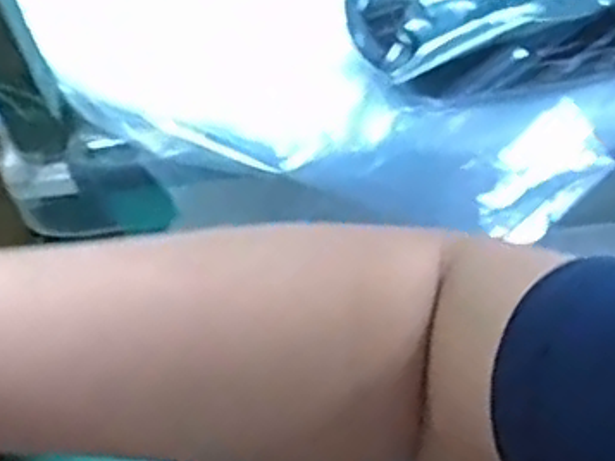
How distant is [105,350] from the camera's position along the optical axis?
291mm

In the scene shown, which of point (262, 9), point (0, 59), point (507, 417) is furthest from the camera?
point (262, 9)

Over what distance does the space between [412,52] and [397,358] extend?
45.3cm

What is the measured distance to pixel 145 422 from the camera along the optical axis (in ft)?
1.018

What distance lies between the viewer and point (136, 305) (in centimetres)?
29.2

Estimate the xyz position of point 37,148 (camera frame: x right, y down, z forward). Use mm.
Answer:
(-211, -66, 802)

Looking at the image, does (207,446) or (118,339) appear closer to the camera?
(118,339)

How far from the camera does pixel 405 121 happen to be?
0.744 metres

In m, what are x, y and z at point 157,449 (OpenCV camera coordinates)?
(-0.046, 0.068, 0.318)

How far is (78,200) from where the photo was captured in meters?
0.827

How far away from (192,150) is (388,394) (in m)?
0.489

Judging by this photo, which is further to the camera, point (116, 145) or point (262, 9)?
point (262, 9)

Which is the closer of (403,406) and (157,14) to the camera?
(403,406)

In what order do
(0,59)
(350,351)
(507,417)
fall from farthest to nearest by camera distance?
(0,59)
(350,351)
(507,417)

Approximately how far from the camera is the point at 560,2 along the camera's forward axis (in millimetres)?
700

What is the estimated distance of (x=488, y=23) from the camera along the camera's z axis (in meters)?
0.699

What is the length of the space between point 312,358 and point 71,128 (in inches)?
20.90

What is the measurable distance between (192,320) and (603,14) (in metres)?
0.504

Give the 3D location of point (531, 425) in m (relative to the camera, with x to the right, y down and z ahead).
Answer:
(0.062, 0.055, 0.265)

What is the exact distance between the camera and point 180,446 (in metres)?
0.321

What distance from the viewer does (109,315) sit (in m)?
0.289

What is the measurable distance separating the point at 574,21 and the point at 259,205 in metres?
0.288
